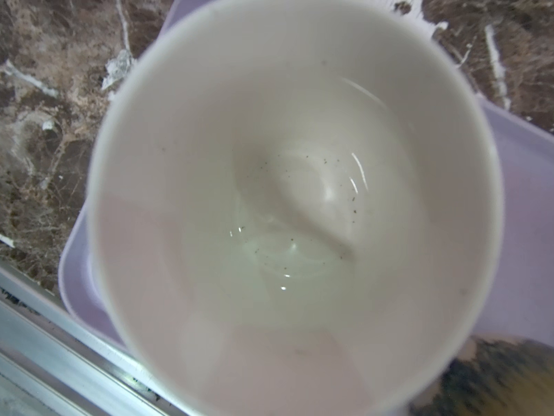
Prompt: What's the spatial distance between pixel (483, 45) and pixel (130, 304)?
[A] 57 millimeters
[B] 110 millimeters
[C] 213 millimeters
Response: [C]

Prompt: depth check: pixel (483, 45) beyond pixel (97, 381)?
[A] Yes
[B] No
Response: [B]

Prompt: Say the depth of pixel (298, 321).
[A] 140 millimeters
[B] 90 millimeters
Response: [B]

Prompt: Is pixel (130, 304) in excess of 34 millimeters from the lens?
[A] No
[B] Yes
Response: [B]

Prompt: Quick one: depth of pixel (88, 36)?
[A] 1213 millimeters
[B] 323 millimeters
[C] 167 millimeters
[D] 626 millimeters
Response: [C]

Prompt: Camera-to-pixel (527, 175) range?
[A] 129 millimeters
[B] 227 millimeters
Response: [A]

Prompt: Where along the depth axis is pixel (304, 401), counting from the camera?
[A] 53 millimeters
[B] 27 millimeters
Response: [A]

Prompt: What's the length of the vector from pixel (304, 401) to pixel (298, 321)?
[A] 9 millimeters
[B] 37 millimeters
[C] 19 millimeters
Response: [B]

